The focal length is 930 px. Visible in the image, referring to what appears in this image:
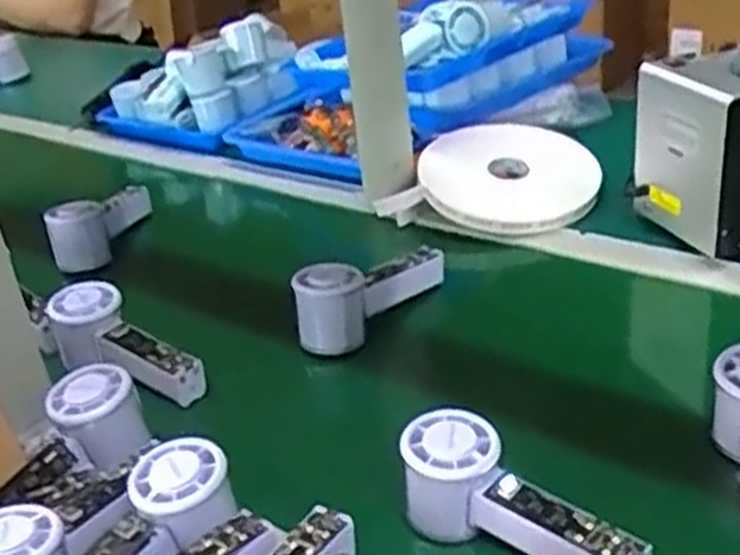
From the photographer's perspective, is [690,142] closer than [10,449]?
No

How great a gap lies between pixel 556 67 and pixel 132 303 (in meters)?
0.654

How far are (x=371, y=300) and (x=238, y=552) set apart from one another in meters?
0.299

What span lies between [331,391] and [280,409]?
1.80 inches

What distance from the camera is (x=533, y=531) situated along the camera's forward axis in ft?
1.682

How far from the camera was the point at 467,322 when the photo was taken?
863 millimetres

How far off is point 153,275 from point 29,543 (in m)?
0.558

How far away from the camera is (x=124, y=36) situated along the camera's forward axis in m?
2.198

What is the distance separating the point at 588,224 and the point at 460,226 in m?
0.126

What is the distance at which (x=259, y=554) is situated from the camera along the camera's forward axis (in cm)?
50.6

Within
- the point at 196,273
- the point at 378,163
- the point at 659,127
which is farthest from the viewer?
the point at 196,273

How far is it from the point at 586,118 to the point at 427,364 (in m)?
0.474

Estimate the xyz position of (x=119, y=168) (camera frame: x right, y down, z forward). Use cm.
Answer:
(-38.0, -16.6, 141.7)

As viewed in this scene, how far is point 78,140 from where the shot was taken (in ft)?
4.586

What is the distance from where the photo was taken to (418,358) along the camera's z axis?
792mm

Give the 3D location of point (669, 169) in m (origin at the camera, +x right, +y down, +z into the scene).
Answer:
(0.265, -0.095, 0.827)

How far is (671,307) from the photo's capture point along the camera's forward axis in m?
0.865

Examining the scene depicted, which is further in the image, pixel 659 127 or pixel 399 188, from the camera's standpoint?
pixel 399 188

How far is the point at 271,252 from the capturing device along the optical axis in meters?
1.045

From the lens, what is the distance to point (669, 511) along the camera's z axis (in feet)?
1.790

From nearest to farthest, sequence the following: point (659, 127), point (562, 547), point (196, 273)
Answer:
point (562, 547)
point (659, 127)
point (196, 273)

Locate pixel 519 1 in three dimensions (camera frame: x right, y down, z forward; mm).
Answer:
(179, -330, 1124)

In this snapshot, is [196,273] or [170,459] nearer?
[170,459]
